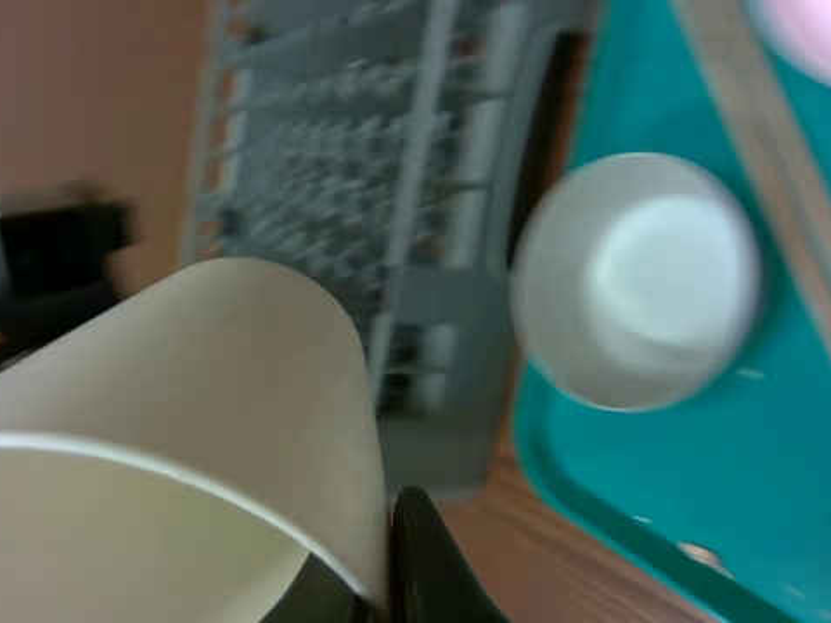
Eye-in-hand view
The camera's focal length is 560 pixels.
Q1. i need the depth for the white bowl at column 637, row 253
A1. 30.3cm

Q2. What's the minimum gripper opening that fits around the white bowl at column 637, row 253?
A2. 11.5cm

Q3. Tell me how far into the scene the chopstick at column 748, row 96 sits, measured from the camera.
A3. 26.2cm

